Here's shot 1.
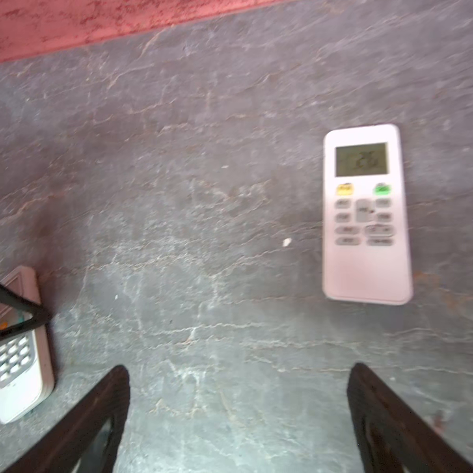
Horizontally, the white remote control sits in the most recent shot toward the right.
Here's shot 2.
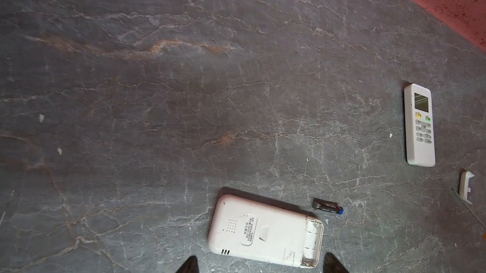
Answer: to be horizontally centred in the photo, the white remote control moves left.
